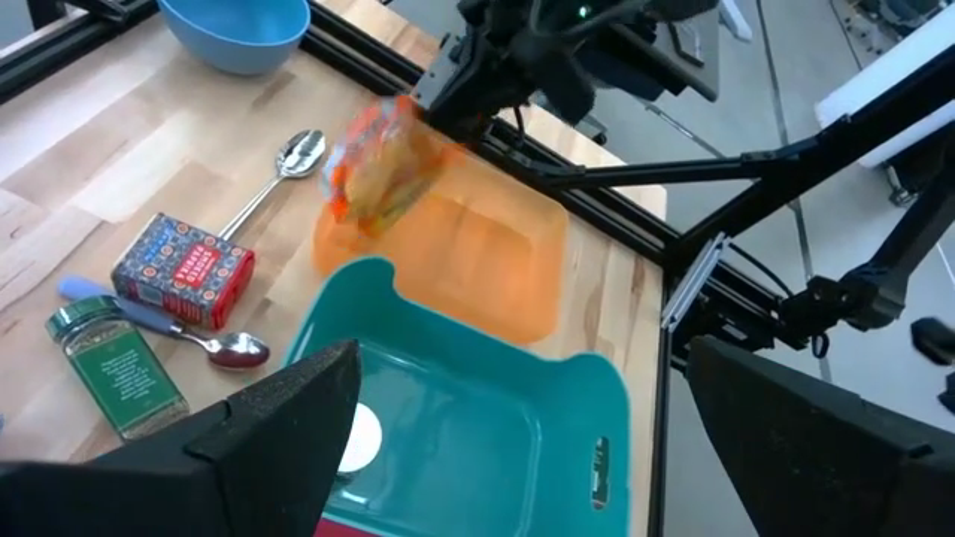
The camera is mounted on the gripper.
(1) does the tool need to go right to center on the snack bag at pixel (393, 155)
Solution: nope
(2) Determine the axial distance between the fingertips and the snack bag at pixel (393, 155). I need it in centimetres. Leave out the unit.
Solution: 29.3
